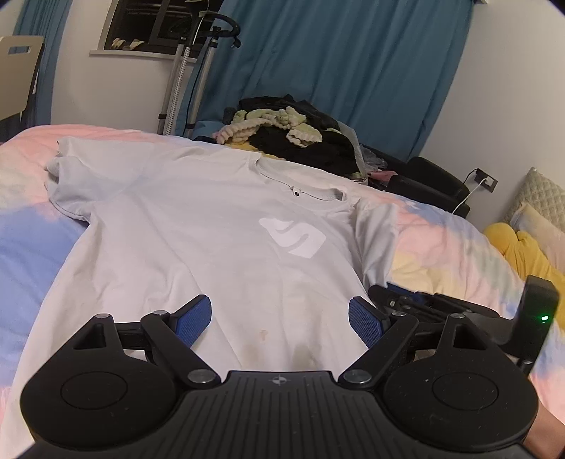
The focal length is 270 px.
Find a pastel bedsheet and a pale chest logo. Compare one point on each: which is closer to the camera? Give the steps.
Pastel bedsheet: at (441, 247), depth: about 54.4 cm
Pale chest logo: at (293, 240), depth: about 36.2 cm
Comparison: 36.2 < 54.4
Answer: pale chest logo
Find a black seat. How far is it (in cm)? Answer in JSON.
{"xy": [424, 177], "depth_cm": 161.1}
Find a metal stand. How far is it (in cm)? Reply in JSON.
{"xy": [178, 81], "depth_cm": 95.4}
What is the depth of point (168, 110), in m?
1.103
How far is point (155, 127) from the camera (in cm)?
134.8
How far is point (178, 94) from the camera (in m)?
1.033
